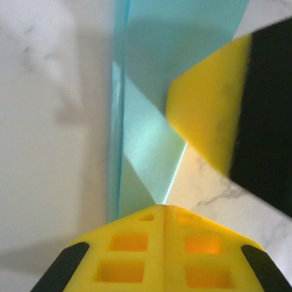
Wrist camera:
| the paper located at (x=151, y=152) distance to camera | 8.9 centimeters |
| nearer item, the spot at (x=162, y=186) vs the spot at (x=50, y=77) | the spot at (x=50, y=77) |
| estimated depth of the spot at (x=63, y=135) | 7.6 centimeters |
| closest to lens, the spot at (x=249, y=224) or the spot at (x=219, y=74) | the spot at (x=219, y=74) |
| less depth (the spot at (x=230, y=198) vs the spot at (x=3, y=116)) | the spot at (x=3, y=116) |
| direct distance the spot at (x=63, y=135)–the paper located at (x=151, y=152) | 3.1 centimeters |
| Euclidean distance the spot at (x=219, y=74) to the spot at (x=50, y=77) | 4.9 centimeters |
